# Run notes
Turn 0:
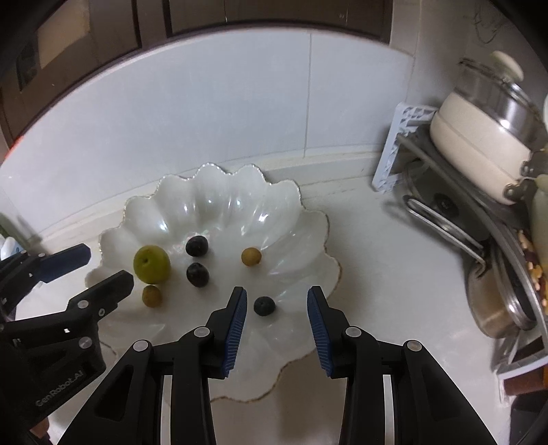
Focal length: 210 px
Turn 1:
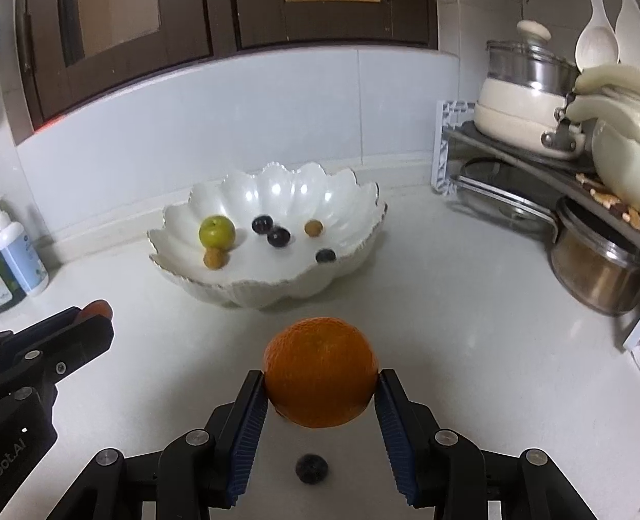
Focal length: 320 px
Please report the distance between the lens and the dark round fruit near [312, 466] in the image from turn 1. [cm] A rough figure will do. 18 centimeters, roughly.
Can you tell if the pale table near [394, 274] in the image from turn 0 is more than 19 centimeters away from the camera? yes
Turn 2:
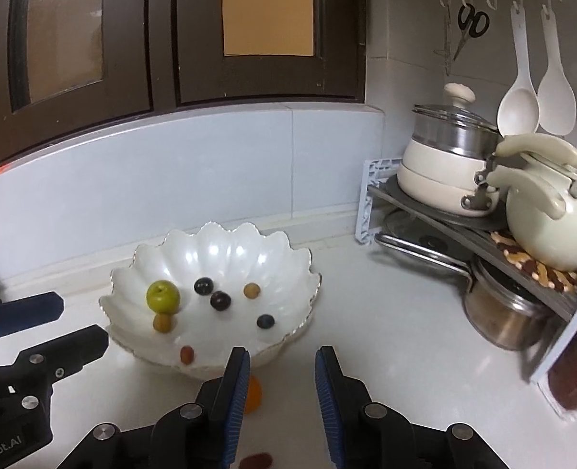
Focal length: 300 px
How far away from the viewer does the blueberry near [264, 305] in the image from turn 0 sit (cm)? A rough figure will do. I'd say 21 centimeters.
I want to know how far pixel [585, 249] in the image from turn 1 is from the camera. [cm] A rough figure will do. I'd estimate 27 centimeters.
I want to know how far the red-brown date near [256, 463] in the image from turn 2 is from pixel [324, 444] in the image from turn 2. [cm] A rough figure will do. Best guess: 7 centimeters.
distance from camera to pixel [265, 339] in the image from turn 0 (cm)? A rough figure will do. Approximately 19 centimeters.
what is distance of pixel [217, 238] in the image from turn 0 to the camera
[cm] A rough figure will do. 28 centimeters from the camera.
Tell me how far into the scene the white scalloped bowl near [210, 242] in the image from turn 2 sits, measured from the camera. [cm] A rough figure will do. Around 47 centimeters.
